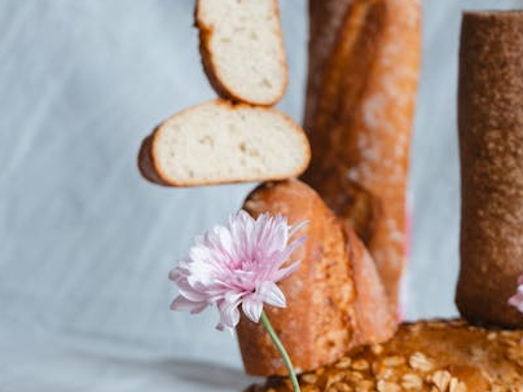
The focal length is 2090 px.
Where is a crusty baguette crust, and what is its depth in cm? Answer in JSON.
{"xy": [317, 289], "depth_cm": 90.4}
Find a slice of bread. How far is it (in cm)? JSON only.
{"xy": [224, 146], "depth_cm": 89.8}
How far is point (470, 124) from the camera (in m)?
0.911
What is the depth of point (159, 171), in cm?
88.5
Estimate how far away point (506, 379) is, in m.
0.872
